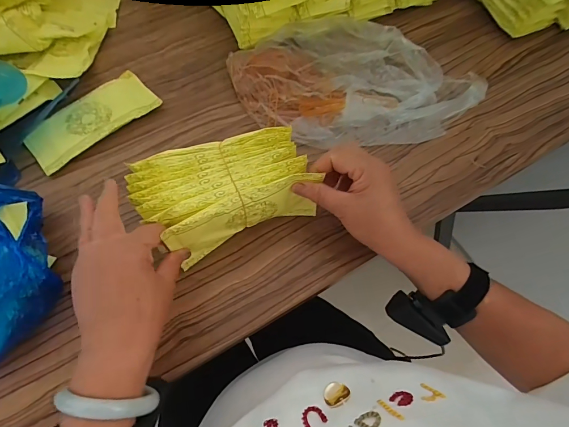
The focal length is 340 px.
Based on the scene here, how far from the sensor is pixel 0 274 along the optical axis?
1.013 feet

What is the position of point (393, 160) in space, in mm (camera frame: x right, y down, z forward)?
(145, -70, 460)

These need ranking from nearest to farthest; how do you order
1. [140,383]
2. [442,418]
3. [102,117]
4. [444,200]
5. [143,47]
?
[442,418], [140,383], [444,200], [102,117], [143,47]

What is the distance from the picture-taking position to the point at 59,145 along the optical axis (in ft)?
1.50

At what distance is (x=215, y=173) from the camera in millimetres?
348

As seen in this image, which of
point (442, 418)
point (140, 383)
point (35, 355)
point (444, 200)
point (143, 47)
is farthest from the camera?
point (143, 47)

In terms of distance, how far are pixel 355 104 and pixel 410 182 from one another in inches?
4.89

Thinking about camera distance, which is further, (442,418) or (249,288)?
(249,288)

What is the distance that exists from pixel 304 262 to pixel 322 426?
188mm

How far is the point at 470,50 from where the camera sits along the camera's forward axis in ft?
1.78

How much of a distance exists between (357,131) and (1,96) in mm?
467

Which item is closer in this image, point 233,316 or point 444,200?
point 233,316

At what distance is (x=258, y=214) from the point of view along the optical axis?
365 mm

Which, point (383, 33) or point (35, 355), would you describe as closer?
point (35, 355)

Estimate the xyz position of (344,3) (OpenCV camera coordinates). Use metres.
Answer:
(0.090, -0.316, 0.525)

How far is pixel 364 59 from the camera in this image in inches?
18.34

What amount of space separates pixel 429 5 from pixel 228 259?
0.55 metres

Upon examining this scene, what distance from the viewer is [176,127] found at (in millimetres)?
483

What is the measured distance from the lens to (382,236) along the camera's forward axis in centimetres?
33.4

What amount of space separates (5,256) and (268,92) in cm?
35.4

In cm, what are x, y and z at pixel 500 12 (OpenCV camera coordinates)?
(34.1, -31.7, 54.7)

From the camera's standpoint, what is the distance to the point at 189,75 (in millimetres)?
526

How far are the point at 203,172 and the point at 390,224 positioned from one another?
19.4cm
